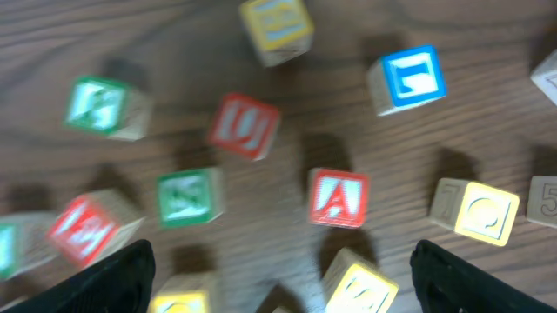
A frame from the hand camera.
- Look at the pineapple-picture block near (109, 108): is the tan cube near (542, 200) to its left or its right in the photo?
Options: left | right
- right
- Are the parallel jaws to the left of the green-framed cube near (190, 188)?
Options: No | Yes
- No
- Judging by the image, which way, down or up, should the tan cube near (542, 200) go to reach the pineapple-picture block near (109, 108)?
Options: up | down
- up
